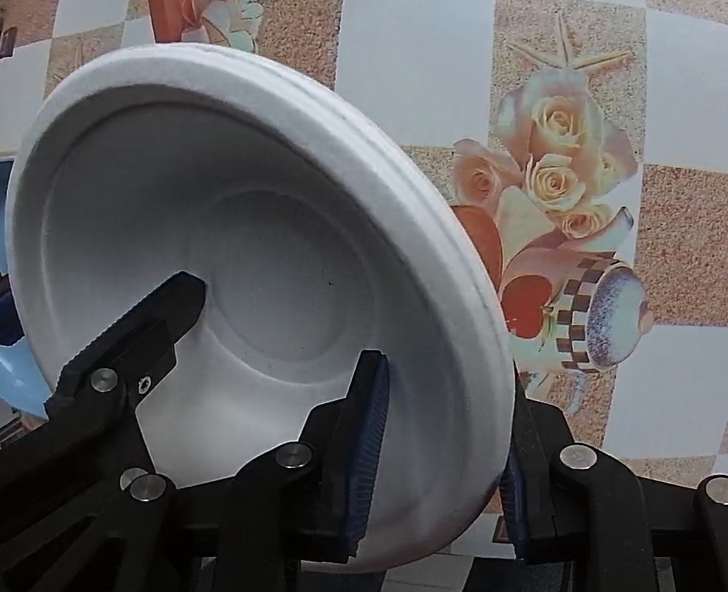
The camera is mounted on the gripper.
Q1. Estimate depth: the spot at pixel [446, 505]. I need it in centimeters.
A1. 10.8

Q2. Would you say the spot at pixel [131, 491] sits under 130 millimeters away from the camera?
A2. Yes.

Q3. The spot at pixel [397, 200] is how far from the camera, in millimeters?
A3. 79

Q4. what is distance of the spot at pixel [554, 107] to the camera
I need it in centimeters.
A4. 16.6

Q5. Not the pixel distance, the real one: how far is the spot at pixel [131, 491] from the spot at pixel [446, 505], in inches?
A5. 2.8

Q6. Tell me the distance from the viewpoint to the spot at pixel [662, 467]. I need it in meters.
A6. 0.192

